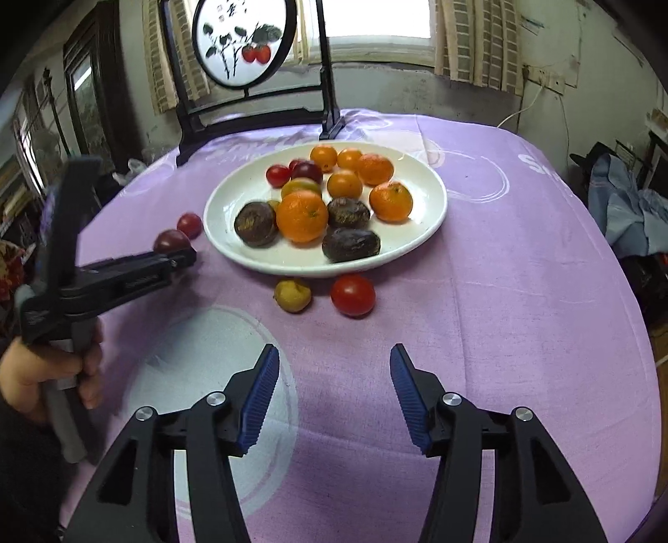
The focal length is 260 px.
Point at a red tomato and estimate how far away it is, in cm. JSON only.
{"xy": [353, 295], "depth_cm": 17.3}
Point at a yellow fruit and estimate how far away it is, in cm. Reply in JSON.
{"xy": [292, 295], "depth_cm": 18.1}
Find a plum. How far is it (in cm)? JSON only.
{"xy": [171, 241], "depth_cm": 20.5}
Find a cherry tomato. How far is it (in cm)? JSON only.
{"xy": [190, 224], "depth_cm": 26.0}
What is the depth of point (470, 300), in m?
0.18
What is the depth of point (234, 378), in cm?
8.9
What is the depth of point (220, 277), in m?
0.22
